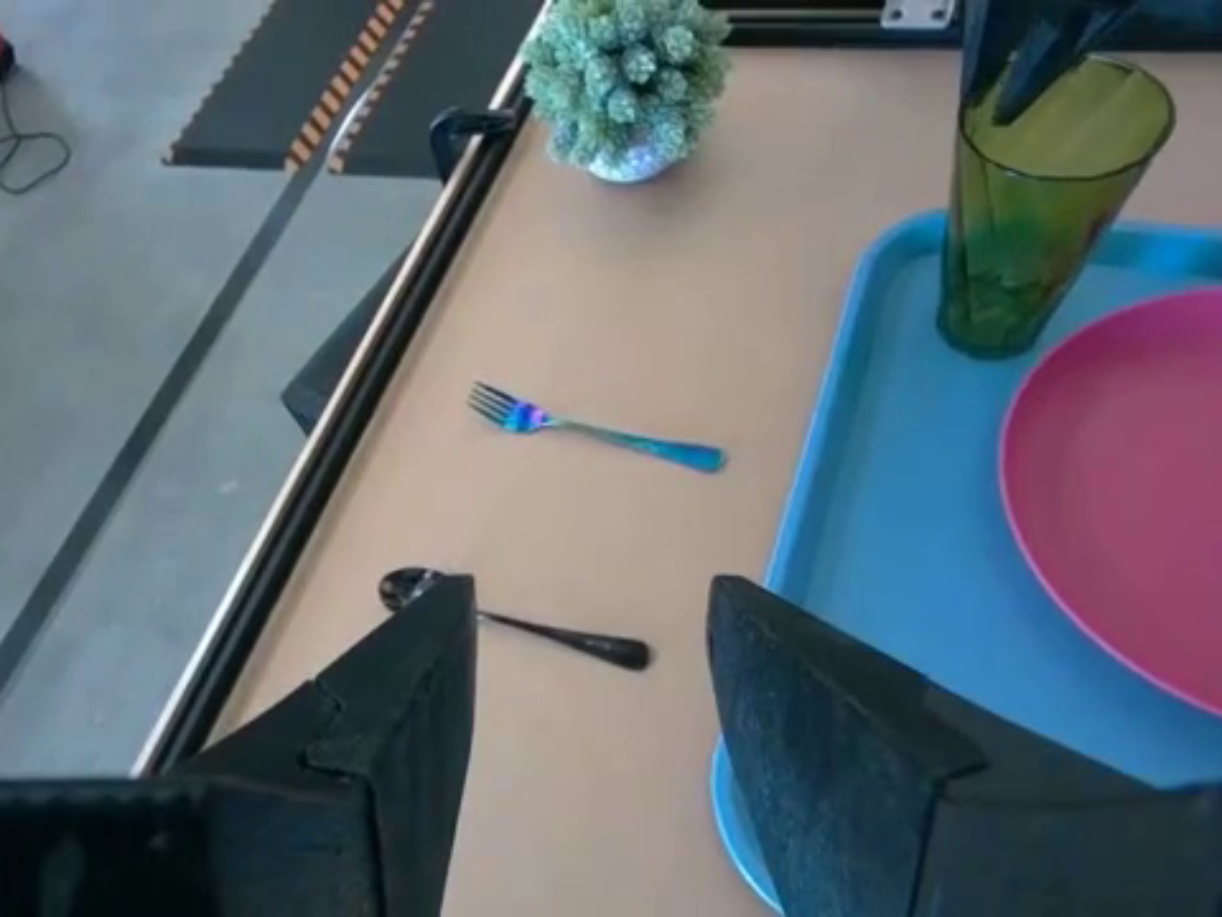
If the cup at <1085, 151> were pushed straight away from the spoon at <622, 650>, which way would it move from the camera's view, left or right?
right
Which side of the image, left or right, is farther from the tray at <899, 561>?
left
Would a robot be mistaken if it reported that the spoon at <622, 650> appears left of the cup at <1085, 151> in the camera image?
no
